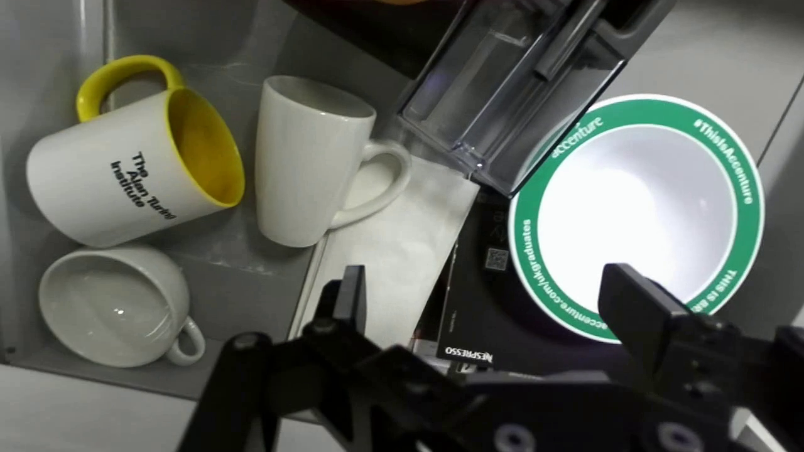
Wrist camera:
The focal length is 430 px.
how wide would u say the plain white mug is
about 10.0 cm

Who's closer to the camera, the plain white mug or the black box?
the plain white mug

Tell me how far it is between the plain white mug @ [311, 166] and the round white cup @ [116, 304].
about 21.7 cm

